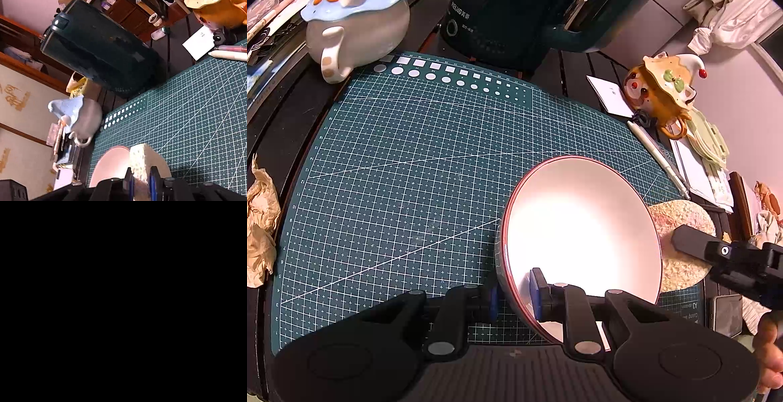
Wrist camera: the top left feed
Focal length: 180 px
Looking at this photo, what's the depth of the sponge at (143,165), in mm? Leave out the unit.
120
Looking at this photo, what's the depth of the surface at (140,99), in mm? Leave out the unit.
369
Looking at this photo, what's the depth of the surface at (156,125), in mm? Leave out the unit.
289
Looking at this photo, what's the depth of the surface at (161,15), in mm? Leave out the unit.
1619
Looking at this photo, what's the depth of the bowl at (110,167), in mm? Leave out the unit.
240
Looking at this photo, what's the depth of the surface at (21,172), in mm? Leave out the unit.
1403
